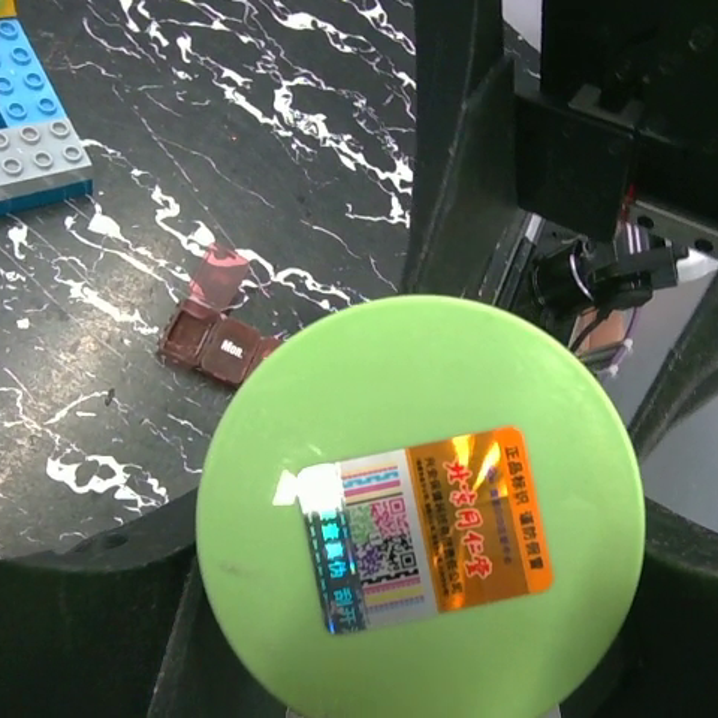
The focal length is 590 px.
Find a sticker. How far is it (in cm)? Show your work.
Pixel: (430, 530)
Edges: (311, 554), (538, 505)
Size in the image = √((538 - 311)² + (554 - 505)²) = 232 px
Real size ≈ 2.5 cm
Distance from the camera = focal length × real size / size in the image = 590 × 2.5 / 232 = 6.4 cm
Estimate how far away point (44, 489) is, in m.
0.339
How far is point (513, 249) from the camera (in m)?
0.560
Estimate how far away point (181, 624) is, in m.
0.067
